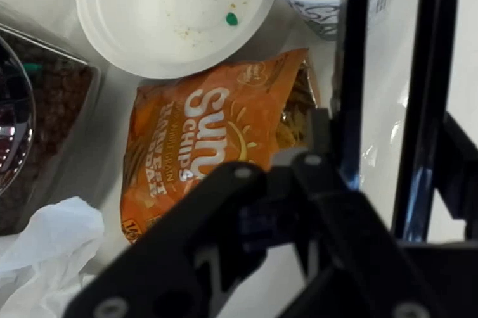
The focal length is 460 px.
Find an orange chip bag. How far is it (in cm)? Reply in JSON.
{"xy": [220, 117], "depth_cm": 27.0}
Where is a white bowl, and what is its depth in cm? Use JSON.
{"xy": [152, 14], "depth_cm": 38.2}
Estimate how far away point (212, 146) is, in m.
0.266
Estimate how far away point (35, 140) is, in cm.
28.7
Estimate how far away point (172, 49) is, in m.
0.371
